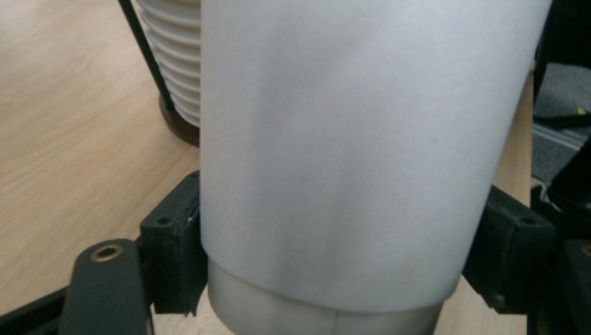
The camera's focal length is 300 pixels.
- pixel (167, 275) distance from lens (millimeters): 69
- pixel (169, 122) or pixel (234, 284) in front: pixel (234, 284)
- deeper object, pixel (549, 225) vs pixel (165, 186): pixel (165, 186)
